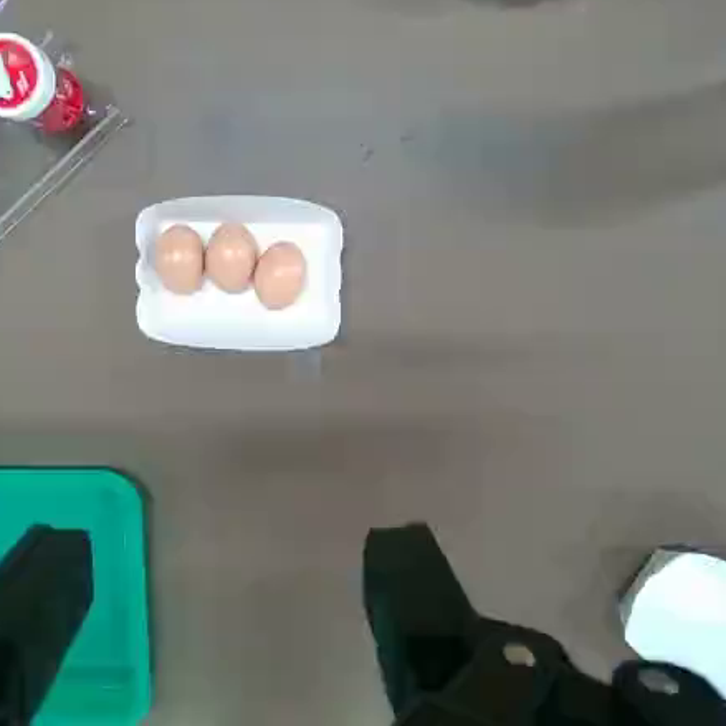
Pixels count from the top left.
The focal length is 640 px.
What's the distance from my viewpoint to the egg box at pixel (x=207, y=320)? Round it.
Answer:
The camera is 22 inches from the egg box at pixel (x=207, y=320).
how wide would u say the egg box at pixel (x=207, y=320) is
Round it.
Answer:
I'd put it at 7 inches.
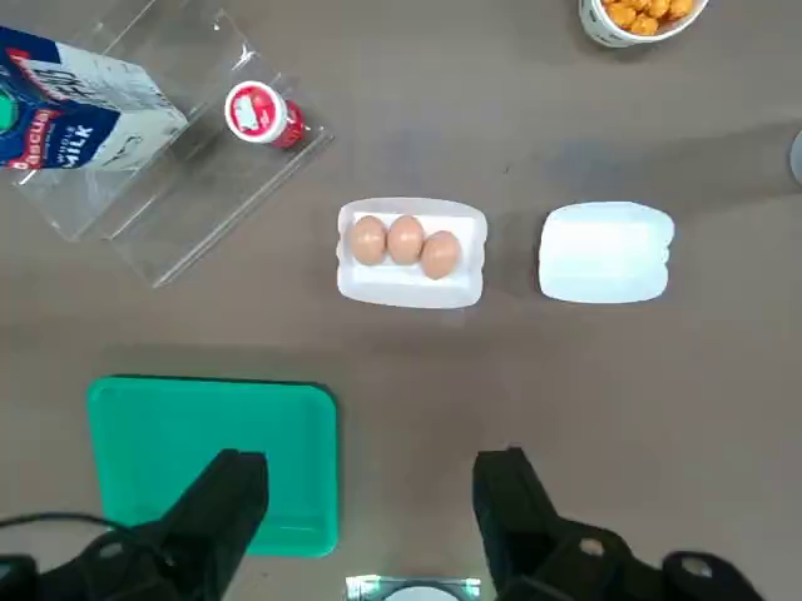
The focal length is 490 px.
What's the distance from my viewpoint to the egg box at pixel (x=391, y=284)? Round it.
Answer:
The camera is 23 inches from the egg box at pixel (x=391, y=284).
